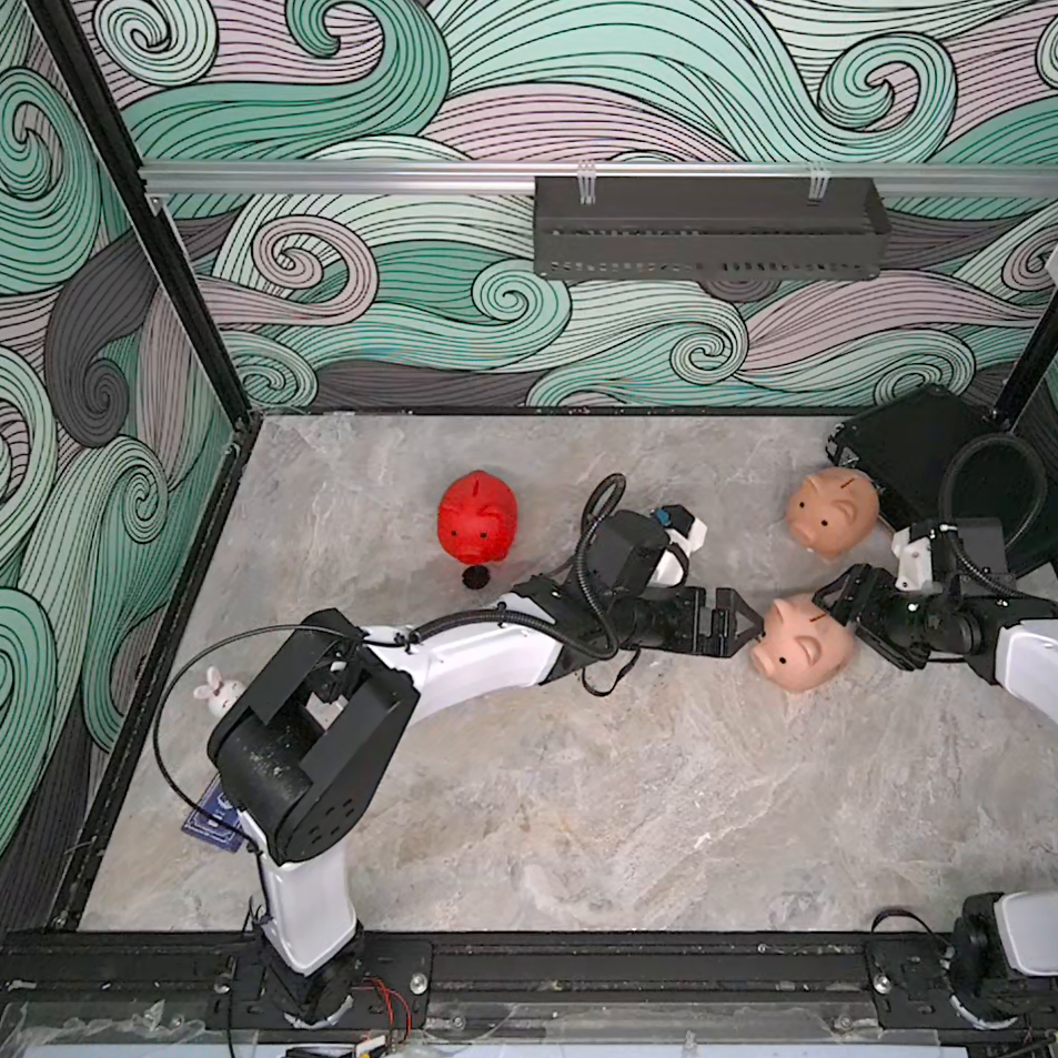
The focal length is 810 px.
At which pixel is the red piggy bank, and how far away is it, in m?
(479, 522), 1.003 m
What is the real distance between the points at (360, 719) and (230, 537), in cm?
70.4
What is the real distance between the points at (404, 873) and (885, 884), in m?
0.486
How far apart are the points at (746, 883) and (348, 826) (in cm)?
47.8
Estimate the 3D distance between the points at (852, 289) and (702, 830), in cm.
73.1
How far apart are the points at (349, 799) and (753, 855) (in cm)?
50.4
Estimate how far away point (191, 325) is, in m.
1.120
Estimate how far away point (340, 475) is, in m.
1.164
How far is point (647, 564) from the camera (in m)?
0.717
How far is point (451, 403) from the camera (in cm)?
125.9
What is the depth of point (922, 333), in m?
1.177
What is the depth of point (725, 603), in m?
0.780
